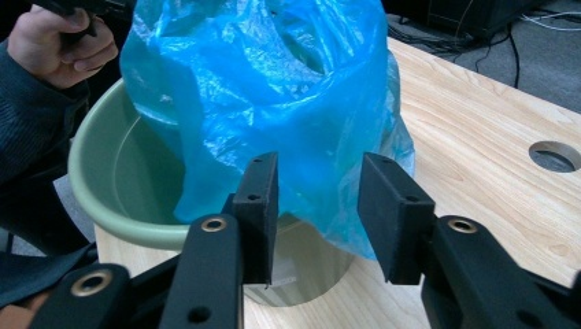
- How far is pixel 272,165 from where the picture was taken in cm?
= 9.4
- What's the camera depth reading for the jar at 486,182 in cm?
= not in the image
